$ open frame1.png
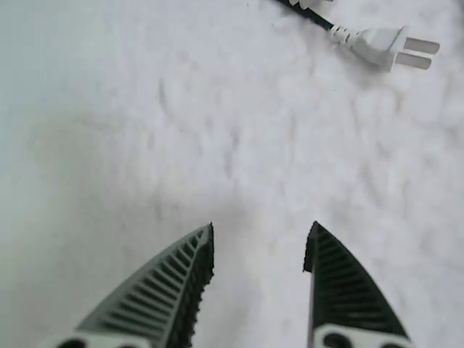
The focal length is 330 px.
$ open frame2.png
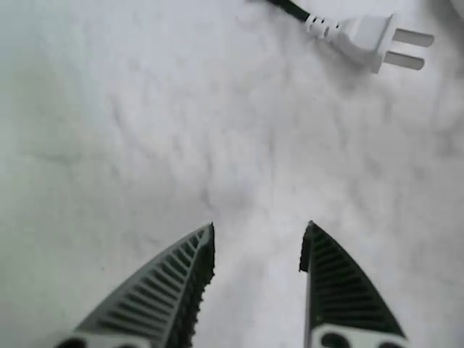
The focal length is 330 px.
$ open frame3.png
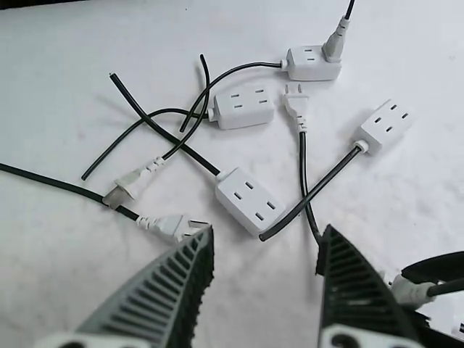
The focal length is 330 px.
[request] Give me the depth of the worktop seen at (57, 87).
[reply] Around 267 mm.
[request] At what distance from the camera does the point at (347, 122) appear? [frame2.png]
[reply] Around 136 mm.
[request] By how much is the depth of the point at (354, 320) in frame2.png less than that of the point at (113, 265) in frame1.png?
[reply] 77 mm.
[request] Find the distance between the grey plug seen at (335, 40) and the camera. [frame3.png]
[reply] Around 259 mm.
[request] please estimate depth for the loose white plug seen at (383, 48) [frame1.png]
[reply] Around 147 mm.
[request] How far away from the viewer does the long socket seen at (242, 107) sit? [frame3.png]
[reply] Around 246 mm.
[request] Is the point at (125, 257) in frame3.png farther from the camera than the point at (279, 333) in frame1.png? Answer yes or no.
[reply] Yes.
